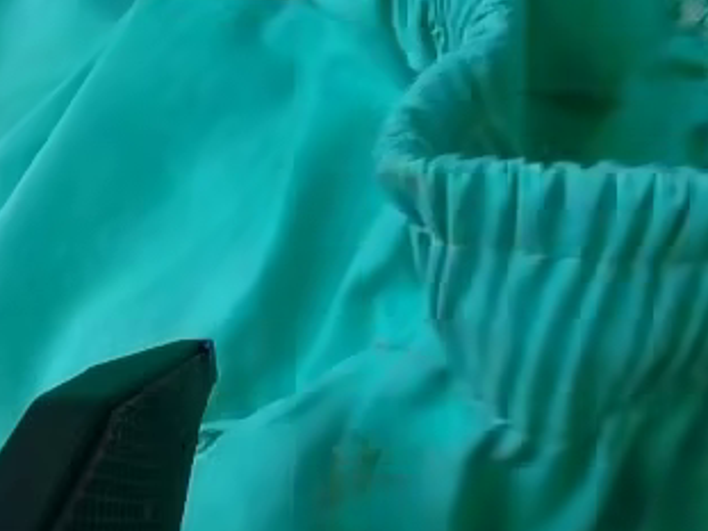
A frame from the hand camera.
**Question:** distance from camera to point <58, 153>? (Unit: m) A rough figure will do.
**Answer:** Roughly 0.17 metres

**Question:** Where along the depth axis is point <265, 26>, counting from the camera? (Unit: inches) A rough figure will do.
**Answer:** Roughly 7 inches

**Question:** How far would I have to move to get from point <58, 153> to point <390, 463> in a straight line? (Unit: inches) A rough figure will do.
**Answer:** Roughly 4 inches

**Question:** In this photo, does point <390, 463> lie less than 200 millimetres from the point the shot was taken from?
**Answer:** Yes

